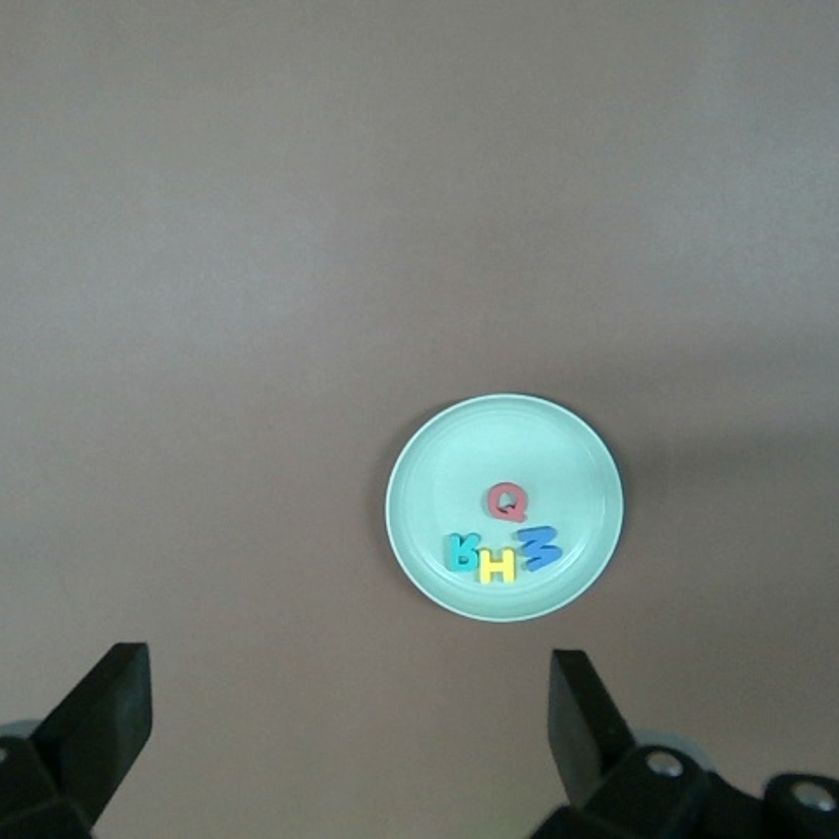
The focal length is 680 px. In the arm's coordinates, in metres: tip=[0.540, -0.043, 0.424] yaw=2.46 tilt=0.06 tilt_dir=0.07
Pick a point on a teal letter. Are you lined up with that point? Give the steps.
Teal letter: pixel (465, 554)
Where the gripper would land: (407, 432)
Gap right in the image ≈ 0.050 m
Gap up in the image ≈ -0.109 m
Image right, in the arm's axes = (cos(yaw), sin(yaw)) = (cos(2.46), sin(2.46)) = (-0.777, 0.630)
Image up, in the arm's axes = (-sin(yaw), cos(yaw)) = (-0.630, -0.777)
Move = gap right · image right + gap up · image up = 0.050 · (-0.777, 0.630) + (-0.109) · (-0.630, -0.777) = (0.030, 0.116) m
Target = tip + move = (0.540, -0.043) + (0.030, 0.116) = (0.570, 0.073) m
Distance to move = √(0.030² + 0.116²) = 0.120 m
Lined up (within 0.02 m)? 0.120 ≥ 0.02, so no
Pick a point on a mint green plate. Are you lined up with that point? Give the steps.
Mint green plate: pixel (469, 453)
Where the gripper would land: (407, 432)
Gap right in the image ≈ 0.054 m
Gap up in the image ≈ -0.018 m
Image right, in the arm's axes = (cos(yaw), sin(yaw)) = (cos(2.46), sin(2.46)) = (-0.777, 0.630)
Image up, in the arm's axes = (-sin(yaw), cos(yaw)) = (-0.630, -0.777)
Move = gap right · image right + gap up · image up = 0.054 · (-0.777, 0.630) + (-0.018) · (-0.630, -0.777) = (-0.031, 0.048) m
Target = tip + move = (0.540, -0.043) + (-0.031, 0.048) = (0.509, 0.005) m
Distance to move = √((-0.031)² + 0.048²) = 0.057 m
Lined up (within 0.02 m)? 0.057 ≥ 0.02, so no
